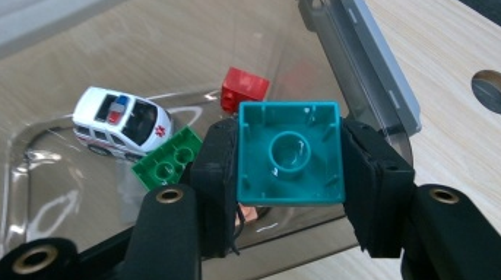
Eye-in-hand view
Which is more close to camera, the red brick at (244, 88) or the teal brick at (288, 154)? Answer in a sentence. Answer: Out of the red brick at (244, 88) and the teal brick at (288, 154), closest to the camera is the teal brick.
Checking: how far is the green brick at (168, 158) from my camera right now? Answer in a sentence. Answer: Relative to the camera, the green brick at (168, 158) sits at a depth of 21.7 centimeters.
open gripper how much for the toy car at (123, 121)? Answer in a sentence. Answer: Width-wise, the toy car at (123, 121) comes in at 4.3 centimeters.
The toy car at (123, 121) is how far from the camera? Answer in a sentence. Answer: The distance between the camera and the toy car at (123, 121) comes out to 20.8 centimeters.
